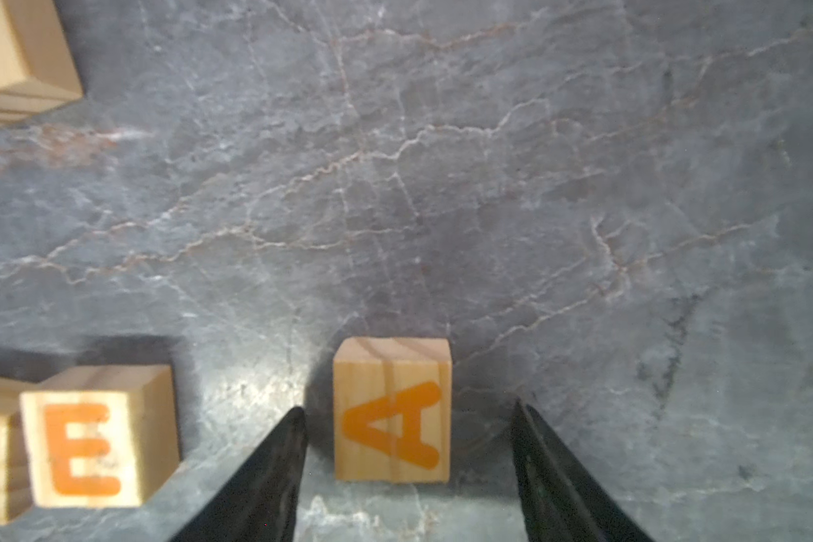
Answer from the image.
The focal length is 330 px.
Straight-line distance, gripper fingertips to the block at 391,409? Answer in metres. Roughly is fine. 0.02 metres
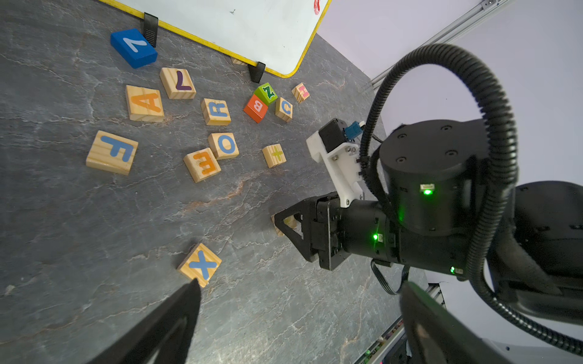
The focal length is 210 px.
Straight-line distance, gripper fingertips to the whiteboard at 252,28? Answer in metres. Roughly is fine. 0.34 metres
